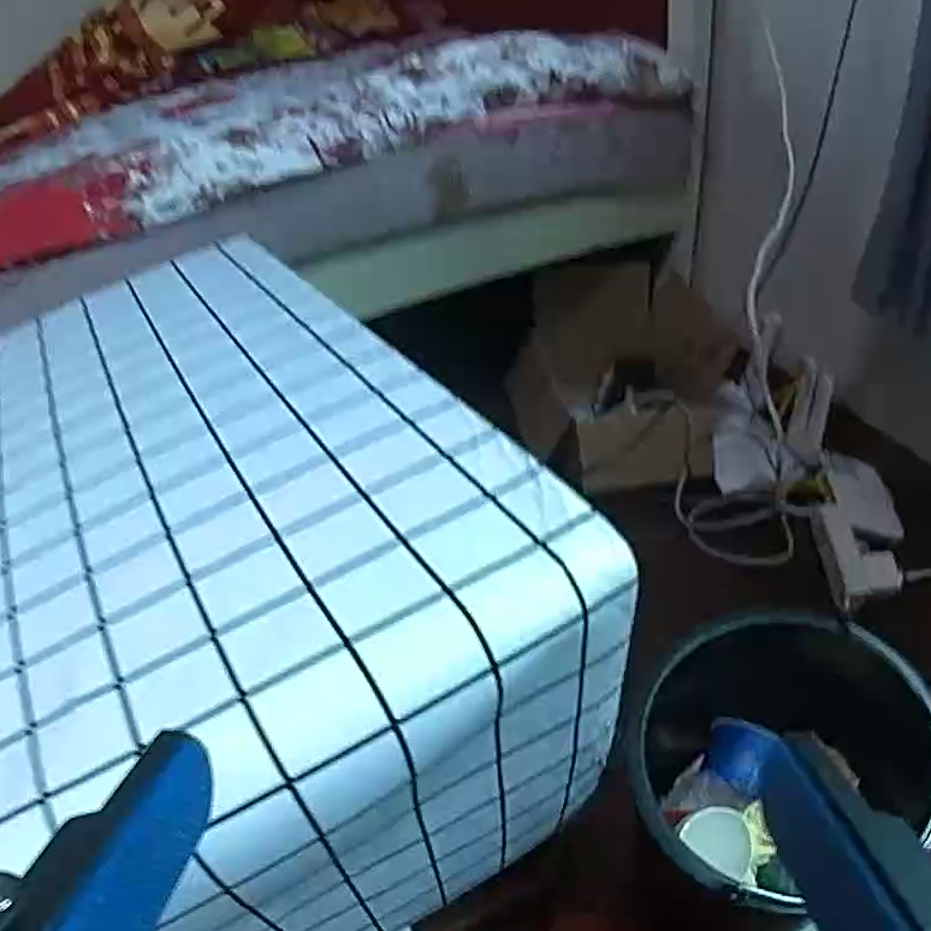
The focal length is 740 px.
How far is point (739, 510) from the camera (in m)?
0.95
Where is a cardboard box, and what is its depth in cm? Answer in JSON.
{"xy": [616, 373], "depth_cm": 112.4}
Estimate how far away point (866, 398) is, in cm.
96.0
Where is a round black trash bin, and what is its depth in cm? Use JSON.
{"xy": [789, 672], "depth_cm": 55.1}
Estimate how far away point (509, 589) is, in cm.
29.7
